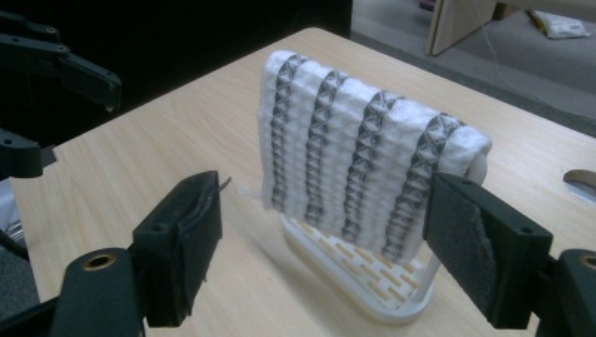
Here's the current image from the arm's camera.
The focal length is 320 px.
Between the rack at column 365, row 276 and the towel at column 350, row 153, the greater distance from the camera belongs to the rack.
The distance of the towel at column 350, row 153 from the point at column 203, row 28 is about 1248 millimeters.
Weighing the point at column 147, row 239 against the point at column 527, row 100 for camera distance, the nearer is the point at column 147, row 239.
